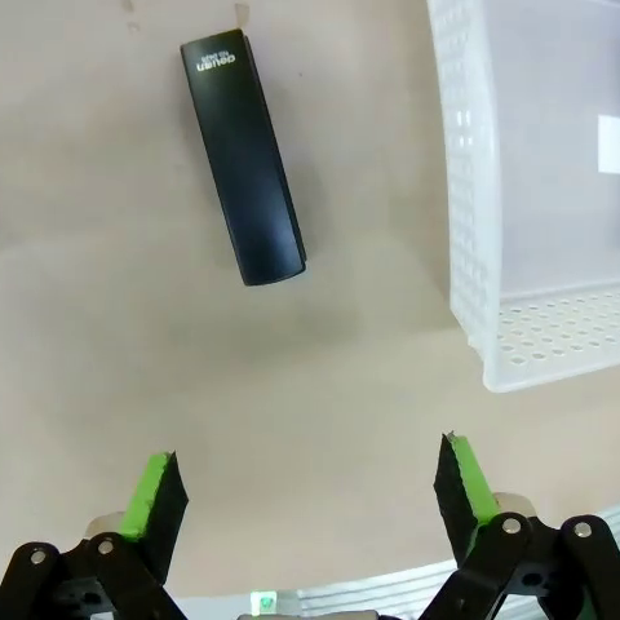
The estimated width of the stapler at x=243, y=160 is 2.9 cm.
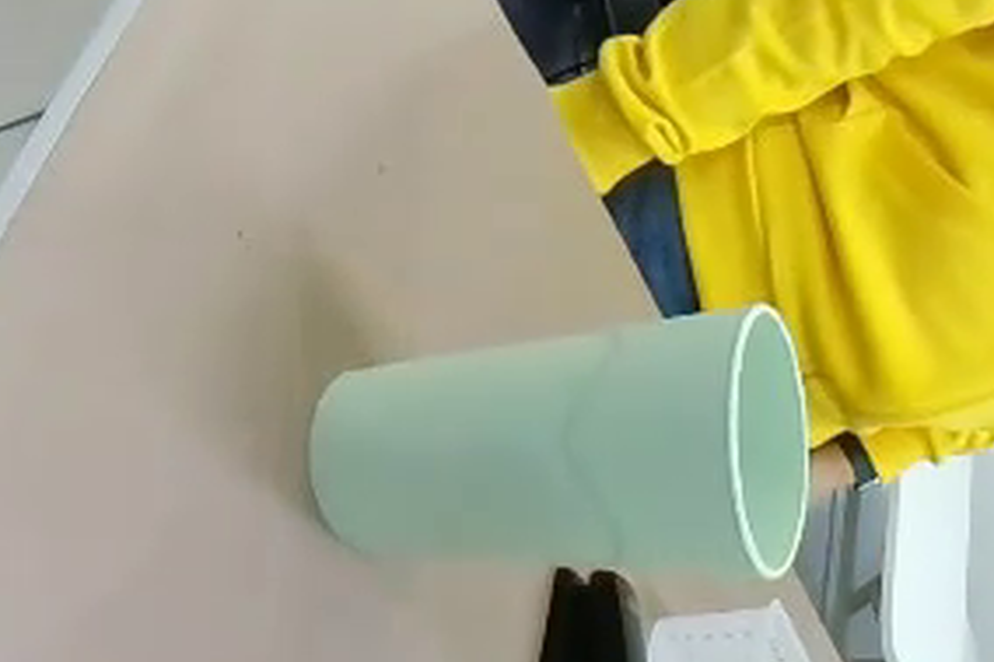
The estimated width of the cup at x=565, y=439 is 7.5 cm.
